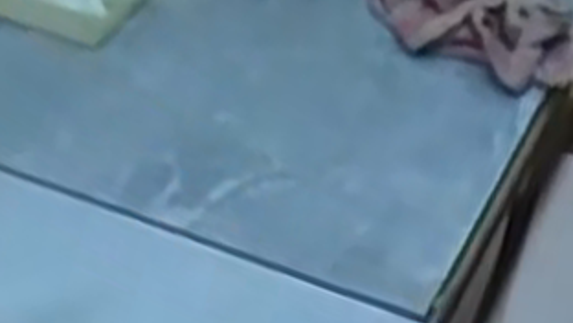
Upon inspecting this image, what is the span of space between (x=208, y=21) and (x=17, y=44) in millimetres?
94

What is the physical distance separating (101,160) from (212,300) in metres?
0.095

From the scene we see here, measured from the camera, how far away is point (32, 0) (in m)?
0.687

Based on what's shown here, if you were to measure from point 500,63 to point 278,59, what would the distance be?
0.349ft

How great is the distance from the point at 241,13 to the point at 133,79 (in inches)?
3.06

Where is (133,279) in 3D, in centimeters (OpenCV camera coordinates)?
(-6.2, 4.8, 57.4)

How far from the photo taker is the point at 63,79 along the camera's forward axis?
656mm

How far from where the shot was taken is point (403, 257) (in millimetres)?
581

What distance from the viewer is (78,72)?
0.662 meters

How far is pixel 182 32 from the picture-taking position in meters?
0.691

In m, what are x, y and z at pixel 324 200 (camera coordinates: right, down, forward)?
(0.016, 0.017, 0.607)

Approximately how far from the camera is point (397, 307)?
1.841 ft

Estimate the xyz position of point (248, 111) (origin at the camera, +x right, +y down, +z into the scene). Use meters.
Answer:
(-0.017, -0.023, 0.647)

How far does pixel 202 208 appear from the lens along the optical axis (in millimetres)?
601

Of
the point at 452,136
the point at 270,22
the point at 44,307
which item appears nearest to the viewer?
the point at 44,307

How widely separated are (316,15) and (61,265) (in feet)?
0.662

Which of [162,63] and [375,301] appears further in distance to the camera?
[162,63]

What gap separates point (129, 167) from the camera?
620mm

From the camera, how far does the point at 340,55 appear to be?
2.222ft

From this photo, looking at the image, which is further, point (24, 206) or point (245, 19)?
point (245, 19)

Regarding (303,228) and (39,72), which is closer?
(303,228)

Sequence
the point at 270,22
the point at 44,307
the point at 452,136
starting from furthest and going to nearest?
the point at 270,22
the point at 452,136
the point at 44,307

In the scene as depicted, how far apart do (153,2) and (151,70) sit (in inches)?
2.13
